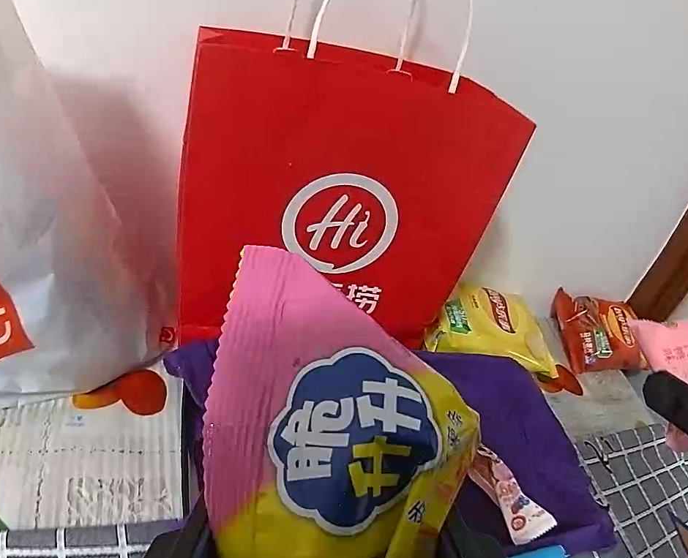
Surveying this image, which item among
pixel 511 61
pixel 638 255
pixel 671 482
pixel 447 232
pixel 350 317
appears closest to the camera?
pixel 350 317

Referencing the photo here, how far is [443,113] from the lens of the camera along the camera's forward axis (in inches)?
10.95

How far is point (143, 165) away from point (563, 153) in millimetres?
422

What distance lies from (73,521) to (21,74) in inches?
11.16

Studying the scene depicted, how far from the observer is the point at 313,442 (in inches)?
3.32

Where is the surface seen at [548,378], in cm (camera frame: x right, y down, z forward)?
(25.1, 11.1, 50.0)

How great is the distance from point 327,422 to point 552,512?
1.110ft

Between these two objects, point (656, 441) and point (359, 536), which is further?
point (656, 441)

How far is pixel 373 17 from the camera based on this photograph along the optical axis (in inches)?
12.71

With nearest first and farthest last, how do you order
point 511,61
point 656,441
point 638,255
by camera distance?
point 511,61, point 656,441, point 638,255

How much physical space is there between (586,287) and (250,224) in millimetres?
522

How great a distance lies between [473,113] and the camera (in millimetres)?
280

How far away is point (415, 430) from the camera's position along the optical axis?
8.8 centimetres

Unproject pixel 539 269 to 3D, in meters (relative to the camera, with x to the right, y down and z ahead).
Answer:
(0.257, -0.022, 0.557)

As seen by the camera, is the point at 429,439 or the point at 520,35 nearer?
the point at 429,439

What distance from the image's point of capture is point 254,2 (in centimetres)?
29.1

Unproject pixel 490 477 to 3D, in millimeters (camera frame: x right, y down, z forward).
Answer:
(123, 156, 328)

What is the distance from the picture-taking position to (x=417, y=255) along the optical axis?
350 millimetres

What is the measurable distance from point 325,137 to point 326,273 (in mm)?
110

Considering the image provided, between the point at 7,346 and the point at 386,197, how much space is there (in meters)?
0.283

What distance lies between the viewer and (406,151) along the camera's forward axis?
293 millimetres

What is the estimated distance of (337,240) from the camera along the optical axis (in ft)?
1.079

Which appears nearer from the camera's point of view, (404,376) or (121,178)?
(404,376)
